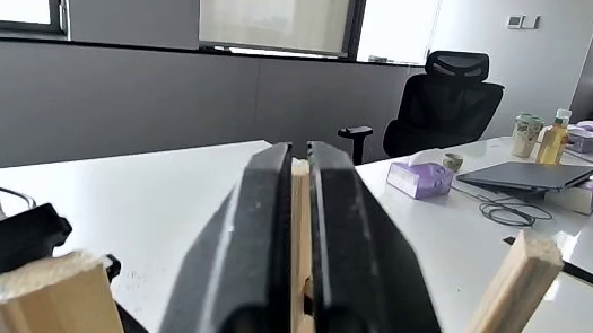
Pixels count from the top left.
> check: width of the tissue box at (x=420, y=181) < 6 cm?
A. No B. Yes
A. No
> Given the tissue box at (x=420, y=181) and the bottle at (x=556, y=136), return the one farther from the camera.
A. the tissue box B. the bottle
B. the bottle
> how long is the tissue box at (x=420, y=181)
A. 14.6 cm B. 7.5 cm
A. 14.6 cm
